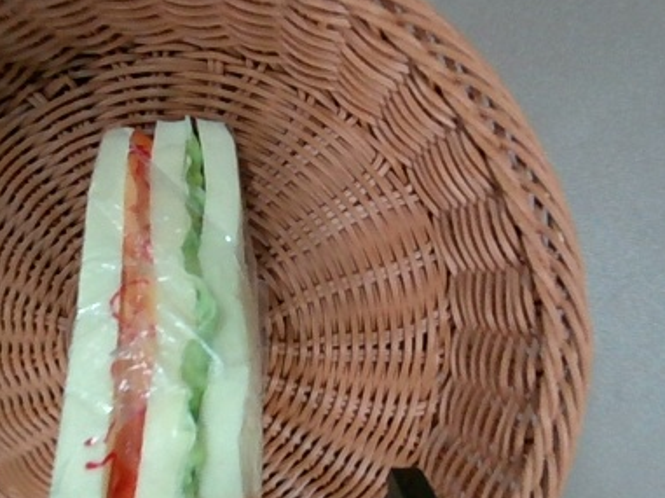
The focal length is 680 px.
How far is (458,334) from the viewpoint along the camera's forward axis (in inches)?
10.05

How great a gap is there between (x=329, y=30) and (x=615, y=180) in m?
0.120

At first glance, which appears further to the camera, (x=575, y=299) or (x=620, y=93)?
(x=620, y=93)

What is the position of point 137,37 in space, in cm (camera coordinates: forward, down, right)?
(24.0, -7.6, -7.1)

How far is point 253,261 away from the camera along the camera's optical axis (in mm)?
237

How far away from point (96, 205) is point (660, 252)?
20.1cm

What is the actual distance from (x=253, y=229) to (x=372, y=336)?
60 millimetres

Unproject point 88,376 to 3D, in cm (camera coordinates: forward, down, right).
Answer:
(16.7, 3.3, -6.2)

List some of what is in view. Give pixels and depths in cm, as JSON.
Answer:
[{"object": "reddish-brown wicker basket", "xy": [445, 229], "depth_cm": 24.3}]

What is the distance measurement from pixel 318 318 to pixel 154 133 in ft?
0.298

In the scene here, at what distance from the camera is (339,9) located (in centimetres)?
20.4

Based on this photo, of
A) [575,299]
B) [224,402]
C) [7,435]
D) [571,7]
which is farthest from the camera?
[7,435]

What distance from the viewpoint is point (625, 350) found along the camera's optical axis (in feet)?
0.875

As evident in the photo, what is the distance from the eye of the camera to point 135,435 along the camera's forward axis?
0.158 m

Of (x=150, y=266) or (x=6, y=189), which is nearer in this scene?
(x=150, y=266)

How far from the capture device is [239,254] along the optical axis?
199mm

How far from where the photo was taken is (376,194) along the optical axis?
0.248 metres

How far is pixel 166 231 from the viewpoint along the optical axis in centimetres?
19.4
